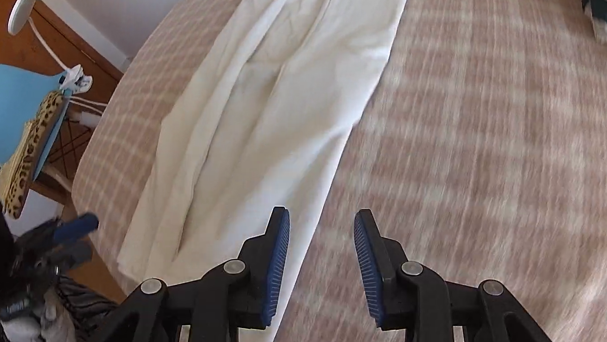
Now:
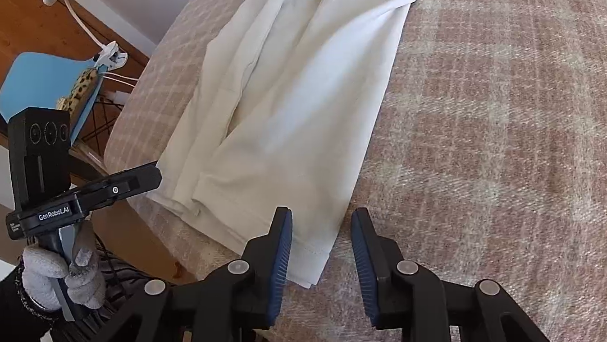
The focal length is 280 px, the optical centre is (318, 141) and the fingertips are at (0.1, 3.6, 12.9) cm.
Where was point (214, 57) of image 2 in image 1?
[168, 138]
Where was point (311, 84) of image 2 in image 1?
[253, 212]
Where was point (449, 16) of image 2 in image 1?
[390, 144]
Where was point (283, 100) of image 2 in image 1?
[228, 225]
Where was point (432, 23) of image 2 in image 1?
[371, 152]
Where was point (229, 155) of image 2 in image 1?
[188, 263]
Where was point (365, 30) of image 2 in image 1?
[302, 161]
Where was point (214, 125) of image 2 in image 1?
[171, 225]
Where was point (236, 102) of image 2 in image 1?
[189, 202]
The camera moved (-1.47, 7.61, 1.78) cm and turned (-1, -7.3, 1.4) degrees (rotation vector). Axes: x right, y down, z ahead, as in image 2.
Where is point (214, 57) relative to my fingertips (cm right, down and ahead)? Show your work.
Same point in image 1: (168, 138)
Lens distortion: too large to triangulate
Estimated depth ≈ 24.6 cm
Right of the camera ≈ -9.9 cm
Down from the camera ≈ -8.1 cm
Offset = (right, down, depth) - fingertips = (-9.9, -8.1, 24.6) - (0.1, 3.6, 12.9) = (-10.0, -11.7, 11.7) cm
If I closed now, would that point be between the fingertips? no
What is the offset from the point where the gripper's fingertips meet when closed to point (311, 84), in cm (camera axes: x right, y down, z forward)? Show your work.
Same point in image 1: (253, 212)
Lens distortion: small
Corrected for the turn = (253, 212) rotated by (1, 7.3, -1.4) degrees = (292, 207)
Shift in y = 207 - 84 = 123 px
Pixels from centre = 207 - 141 = 66 px
Depth = (focal length · move down - pixels from centre · move ahead) / shift = (280 · 7.61 - 66 · 1.78) / 123 = (2130.8 - 117.48) / 123 = 2013.32 / 123 = 16.4 cm
Right of the camera = (x - centre x) · depth / focal length = (311 - 318) · 16.4 / 280 = -0.4 cm
Down from the camera = (y - centre y) · depth / focal length = (84 - 141) · 16.4 / 280 = -3.3 cm
Offset = (right, down, depth) - fingertips = (-0.4, -3.3, 16.4) - (0.1, 3.6, 12.9) = (-0.5, -6.9, 3.5) cm
If I closed now, would that point be between the fingertips? no
